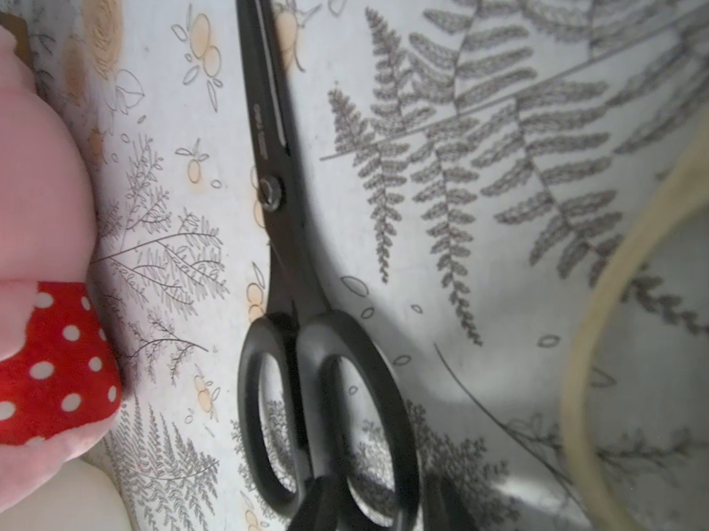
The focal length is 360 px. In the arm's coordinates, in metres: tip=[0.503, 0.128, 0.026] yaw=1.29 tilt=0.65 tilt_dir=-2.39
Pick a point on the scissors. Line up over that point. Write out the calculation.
Scissors: at (305, 335)
Spot straight below the gripper: (386, 490)
Gap right in the image ≈ -0.027 m
Gap up in the image ≈ 0.037 m
Image right, in the arm's axes = (cos(yaw), sin(yaw)) = (cos(1.29), sin(1.29)) = (0.277, 0.961)
Image up, in the arm's axes = (-sin(yaw), cos(yaw)) = (-0.961, 0.277)
Move = gap right × image right + gap up × image up = -0.027 × (0.277, 0.961) + 0.037 × (-0.961, 0.277) = (-0.043, -0.016) m
New position = tip + move = (0.503, 0.128) + (-0.043, -0.016) = (0.460, 0.112) m
Distance to move = √((-0.043)² + (-0.016)²) = 0.046 m
Lined up to begin with (within 0.02 m)? 0.046 ≥ 0.02, so no
